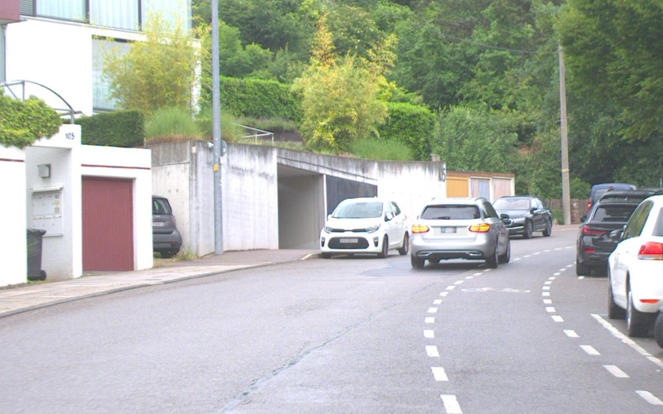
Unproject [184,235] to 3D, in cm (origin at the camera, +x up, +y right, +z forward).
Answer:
(-68, -351, 4329)

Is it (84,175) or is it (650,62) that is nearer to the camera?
(84,175)

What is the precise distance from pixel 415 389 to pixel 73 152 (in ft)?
73.1

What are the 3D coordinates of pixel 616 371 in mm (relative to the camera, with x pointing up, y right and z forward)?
(-1379, 2389, 15169)

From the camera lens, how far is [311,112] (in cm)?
6920

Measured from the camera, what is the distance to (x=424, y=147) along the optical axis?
220ft

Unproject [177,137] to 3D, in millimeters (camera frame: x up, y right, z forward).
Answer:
(1733, -3871, 45692)

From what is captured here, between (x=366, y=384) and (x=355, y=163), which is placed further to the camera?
(x=355, y=163)

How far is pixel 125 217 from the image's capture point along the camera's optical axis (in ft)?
130

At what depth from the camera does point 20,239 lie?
31712 millimetres

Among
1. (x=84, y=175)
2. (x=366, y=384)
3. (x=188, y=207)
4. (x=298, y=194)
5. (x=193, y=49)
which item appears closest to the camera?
(x=366, y=384)

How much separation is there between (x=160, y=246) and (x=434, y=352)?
23884 millimetres

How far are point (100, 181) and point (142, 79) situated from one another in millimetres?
9665

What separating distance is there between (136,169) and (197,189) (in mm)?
4693

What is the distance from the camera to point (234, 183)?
44329 millimetres

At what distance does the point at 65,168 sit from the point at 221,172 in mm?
9490

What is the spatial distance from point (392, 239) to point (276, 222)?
5816mm

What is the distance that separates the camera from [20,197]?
31753mm

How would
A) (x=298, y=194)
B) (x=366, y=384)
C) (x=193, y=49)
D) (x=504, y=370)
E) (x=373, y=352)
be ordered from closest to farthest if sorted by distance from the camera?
(x=366, y=384) < (x=504, y=370) < (x=373, y=352) < (x=193, y=49) < (x=298, y=194)

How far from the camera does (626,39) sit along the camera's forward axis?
37389mm

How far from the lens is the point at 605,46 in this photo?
138 ft

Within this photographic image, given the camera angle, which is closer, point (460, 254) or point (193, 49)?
point (460, 254)

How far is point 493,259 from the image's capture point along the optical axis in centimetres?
3690
